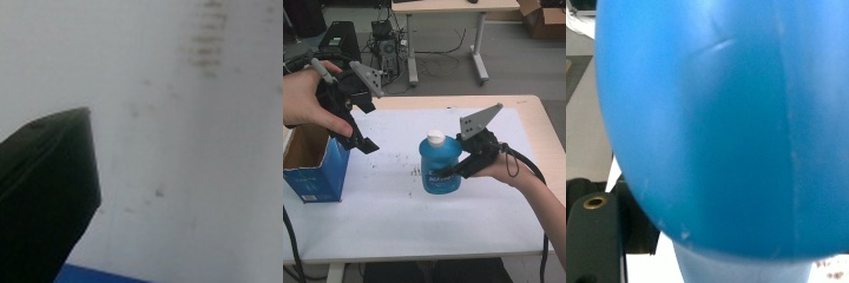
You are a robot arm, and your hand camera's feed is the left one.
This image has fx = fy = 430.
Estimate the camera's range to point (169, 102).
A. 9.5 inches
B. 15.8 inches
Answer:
B
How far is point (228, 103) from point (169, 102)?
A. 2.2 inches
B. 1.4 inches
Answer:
A
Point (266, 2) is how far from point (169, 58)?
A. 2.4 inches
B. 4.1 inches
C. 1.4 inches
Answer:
B
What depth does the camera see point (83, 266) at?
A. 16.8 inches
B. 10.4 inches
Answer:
A
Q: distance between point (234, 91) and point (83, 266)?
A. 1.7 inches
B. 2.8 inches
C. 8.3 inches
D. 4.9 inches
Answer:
C
